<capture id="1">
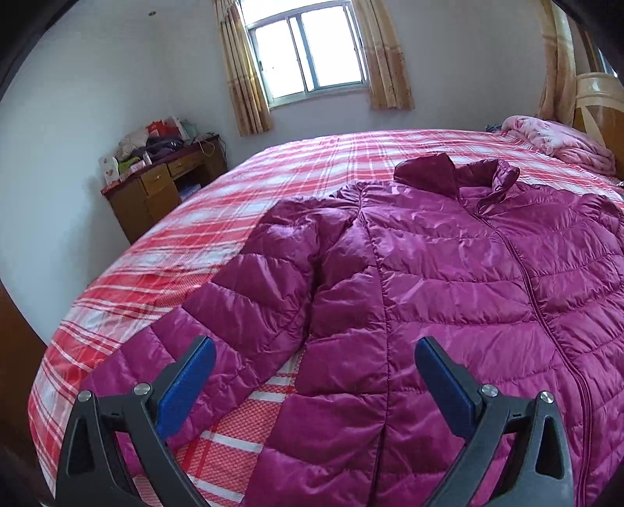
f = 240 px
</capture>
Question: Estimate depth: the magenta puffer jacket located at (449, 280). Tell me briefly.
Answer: That's 6.5 inches.

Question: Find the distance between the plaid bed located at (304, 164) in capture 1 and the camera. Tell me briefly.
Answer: About 26.7 inches from the camera.

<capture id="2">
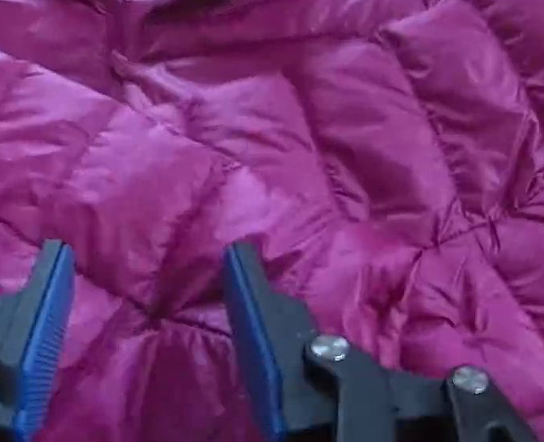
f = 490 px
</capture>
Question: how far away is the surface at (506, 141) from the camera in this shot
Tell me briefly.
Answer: The depth is 6.6 inches.

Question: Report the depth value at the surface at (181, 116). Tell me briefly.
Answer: 7.0 inches or so.

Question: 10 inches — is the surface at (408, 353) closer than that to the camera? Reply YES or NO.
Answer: YES

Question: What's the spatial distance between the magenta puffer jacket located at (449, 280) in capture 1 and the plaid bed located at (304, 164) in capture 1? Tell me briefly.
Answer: About 24.5 inches, straight-line.

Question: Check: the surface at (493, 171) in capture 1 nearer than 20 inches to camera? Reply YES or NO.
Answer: YES

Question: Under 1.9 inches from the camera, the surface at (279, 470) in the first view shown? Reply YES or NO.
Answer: NO

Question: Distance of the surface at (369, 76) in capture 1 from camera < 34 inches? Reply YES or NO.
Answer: NO

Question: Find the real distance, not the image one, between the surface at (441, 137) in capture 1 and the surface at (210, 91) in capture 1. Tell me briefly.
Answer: Somewhere around 86.2 inches.

